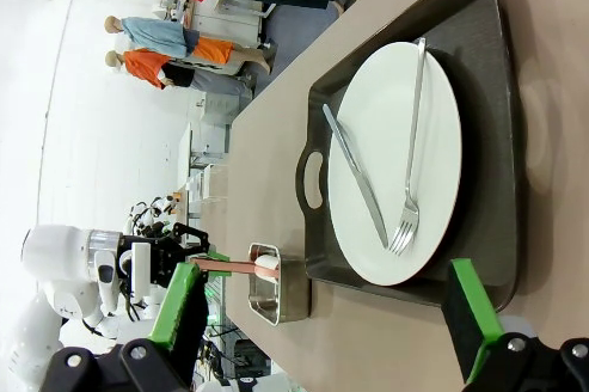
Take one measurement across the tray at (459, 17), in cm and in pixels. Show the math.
Actual span ≈ 29.7 cm
Edges: (406, 10), (412, 301)
Apparent span = √((412 − 406)² + (301 − 10)²) = 291 px
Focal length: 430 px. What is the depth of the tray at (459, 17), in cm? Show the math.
Depth = focal length × actual span ÷ apparent span = 430 × 29.7 ÷ 291 = 43.9 cm
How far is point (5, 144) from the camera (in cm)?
342.1
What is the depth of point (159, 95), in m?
4.58
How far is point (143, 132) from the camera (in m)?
4.45
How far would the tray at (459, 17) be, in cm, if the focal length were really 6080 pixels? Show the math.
Depth = focal length × actual span ÷ apparent span = 6080 × 29.7 ÷ 291 = 620.5 cm
